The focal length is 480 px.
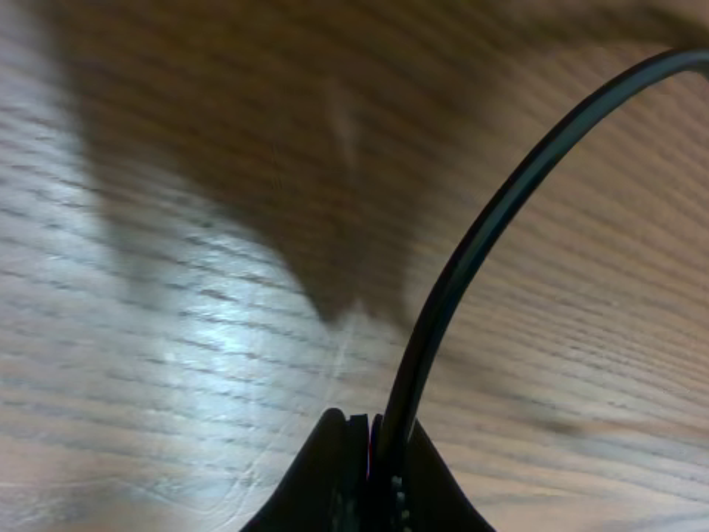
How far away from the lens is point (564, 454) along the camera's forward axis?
159 millimetres

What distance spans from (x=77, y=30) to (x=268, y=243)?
0.044 meters

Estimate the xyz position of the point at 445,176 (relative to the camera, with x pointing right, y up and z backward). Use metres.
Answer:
(0.018, 0.017, -0.092)

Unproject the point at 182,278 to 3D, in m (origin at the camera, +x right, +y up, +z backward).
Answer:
(-0.033, -0.002, -0.093)

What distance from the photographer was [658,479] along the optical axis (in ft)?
0.609

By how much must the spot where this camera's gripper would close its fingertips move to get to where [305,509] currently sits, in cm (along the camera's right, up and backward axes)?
(-0.8, 0.4, 3.6)

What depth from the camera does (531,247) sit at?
10.6 centimetres

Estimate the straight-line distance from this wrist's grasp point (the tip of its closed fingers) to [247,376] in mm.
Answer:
32

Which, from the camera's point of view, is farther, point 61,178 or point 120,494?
point 120,494

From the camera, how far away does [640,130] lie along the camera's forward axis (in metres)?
0.095

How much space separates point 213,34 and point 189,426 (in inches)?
3.43

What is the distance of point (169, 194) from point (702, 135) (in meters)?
0.108

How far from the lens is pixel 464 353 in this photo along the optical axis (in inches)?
4.77

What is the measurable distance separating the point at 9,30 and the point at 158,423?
8.3cm

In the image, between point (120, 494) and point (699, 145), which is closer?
point (699, 145)

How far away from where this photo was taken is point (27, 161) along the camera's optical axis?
7.6 cm

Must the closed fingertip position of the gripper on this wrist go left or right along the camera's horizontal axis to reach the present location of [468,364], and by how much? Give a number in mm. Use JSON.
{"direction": "right", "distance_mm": 28}

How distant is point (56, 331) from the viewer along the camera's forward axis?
9.4 centimetres

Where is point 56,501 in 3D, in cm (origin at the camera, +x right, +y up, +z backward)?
(-7.4, -5.9, -12.1)

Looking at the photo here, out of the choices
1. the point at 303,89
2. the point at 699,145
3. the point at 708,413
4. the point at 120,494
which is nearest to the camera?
the point at 303,89

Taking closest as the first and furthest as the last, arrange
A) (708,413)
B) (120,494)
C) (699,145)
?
(699,145)
(120,494)
(708,413)

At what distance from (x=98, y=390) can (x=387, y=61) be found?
0.293 feet

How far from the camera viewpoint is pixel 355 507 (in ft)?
0.248

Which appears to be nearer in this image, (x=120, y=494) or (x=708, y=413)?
(x=120, y=494)

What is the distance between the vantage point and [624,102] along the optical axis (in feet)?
0.299

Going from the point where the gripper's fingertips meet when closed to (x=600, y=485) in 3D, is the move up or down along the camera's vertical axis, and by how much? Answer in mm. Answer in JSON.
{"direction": "down", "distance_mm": 49}

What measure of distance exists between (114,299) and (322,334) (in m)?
0.043
